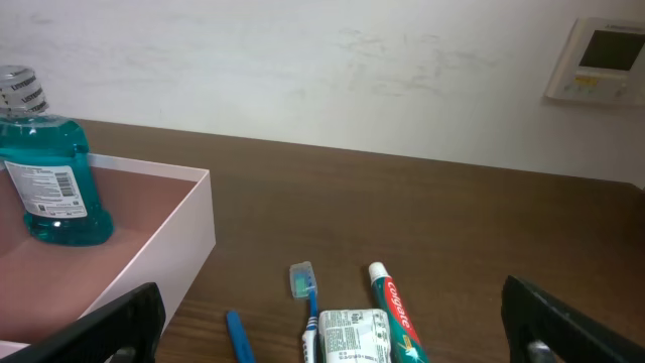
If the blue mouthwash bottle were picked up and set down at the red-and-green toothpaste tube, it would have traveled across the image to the right.
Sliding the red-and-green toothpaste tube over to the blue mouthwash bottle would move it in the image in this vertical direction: up.
